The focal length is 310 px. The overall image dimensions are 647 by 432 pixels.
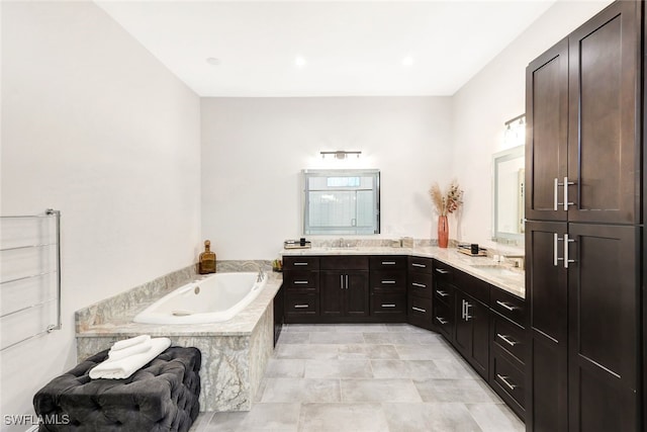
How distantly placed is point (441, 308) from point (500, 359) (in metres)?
1.13

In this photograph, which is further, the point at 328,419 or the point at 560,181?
the point at 328,419

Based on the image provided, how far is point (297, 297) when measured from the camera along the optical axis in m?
3.83

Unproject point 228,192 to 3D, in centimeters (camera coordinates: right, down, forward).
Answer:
(-130, -32, 426)

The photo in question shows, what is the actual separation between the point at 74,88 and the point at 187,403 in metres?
2.19

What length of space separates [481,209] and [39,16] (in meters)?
4.04

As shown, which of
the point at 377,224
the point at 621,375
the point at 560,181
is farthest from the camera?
the point at 377,224

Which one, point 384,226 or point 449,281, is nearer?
point 449,281

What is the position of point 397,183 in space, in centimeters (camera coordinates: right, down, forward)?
(103, -45, 429)

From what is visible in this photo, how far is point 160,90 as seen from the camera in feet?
10.4

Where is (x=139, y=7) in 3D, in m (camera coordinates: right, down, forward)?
(-1.40, -1.58, 2.34)

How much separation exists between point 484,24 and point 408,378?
10.0 feet

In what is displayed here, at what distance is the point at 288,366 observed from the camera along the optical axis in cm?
283

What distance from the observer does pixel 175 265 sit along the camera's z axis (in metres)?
3.49

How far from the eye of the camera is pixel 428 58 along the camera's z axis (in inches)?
124

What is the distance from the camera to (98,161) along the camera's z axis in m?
2.31

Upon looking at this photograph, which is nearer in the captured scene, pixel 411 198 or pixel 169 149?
pixel 169 149

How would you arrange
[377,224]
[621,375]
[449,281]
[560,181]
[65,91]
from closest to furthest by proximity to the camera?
[621,375], [560,181], [65,91], [449,281], [377,224]

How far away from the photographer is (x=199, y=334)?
2135 mm

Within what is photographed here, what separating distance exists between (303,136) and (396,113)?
1.32 meters

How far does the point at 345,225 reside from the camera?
14.0 ft

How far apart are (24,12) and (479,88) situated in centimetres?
392

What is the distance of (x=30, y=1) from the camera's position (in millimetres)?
1784
